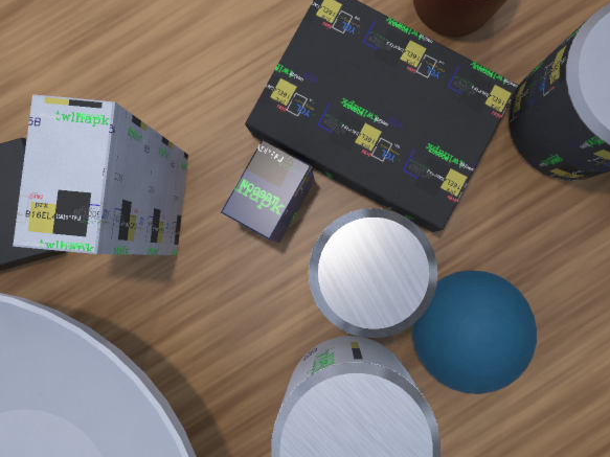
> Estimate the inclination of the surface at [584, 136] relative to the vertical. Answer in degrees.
0°
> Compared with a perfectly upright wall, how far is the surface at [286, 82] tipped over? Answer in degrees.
90°
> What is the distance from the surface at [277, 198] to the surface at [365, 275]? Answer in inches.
3.5 in
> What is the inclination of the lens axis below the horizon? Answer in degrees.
87°
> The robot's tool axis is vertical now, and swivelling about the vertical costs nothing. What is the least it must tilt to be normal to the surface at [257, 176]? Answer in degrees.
0°
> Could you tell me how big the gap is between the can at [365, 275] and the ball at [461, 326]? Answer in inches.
0.4 in
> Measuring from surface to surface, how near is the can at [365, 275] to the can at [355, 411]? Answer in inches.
0.5 in
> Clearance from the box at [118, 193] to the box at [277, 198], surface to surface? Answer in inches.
1.3 in
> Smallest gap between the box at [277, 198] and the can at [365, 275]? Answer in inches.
0.9 in
